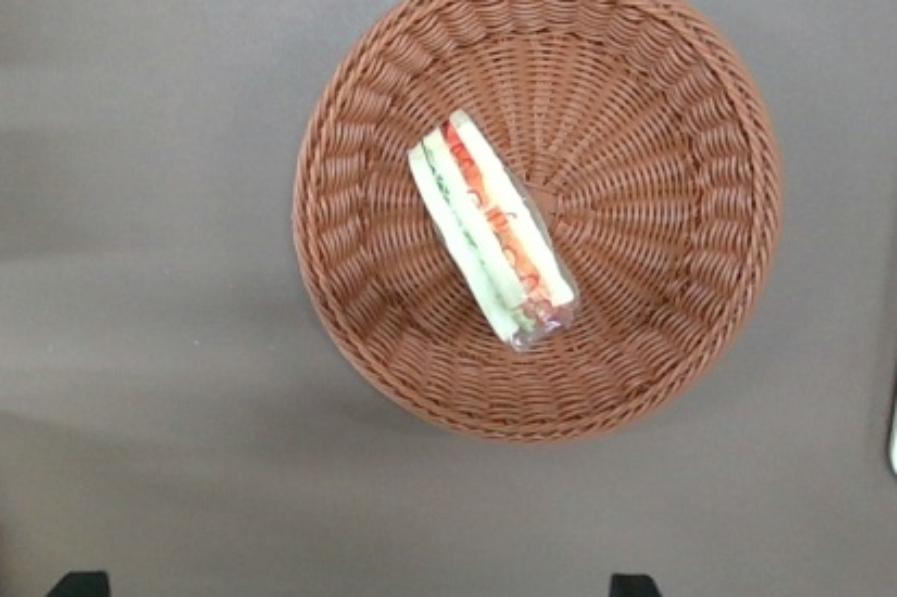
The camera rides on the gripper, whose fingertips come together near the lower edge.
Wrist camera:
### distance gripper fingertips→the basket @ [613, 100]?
17.2 in.

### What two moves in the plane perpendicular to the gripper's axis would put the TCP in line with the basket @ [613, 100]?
5.2 in to the right, 5.0 in up.

